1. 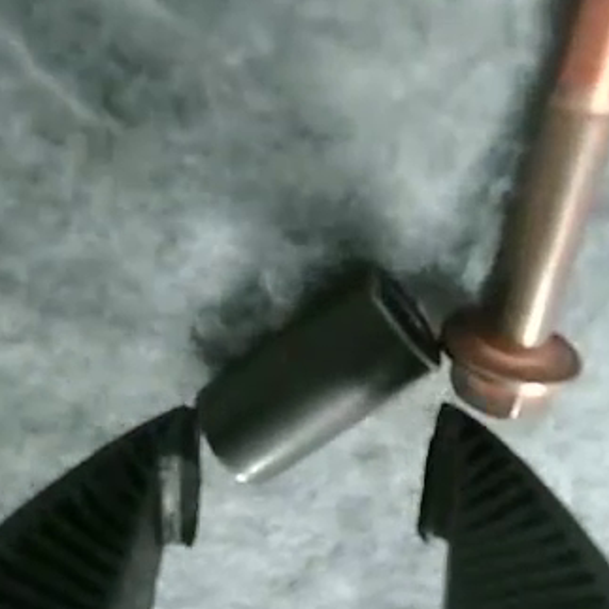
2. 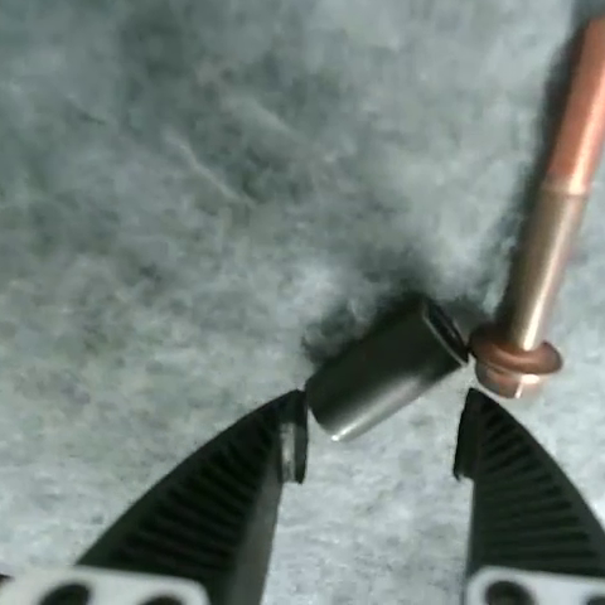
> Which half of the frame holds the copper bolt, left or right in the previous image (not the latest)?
Right
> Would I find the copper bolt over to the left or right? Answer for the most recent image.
Right
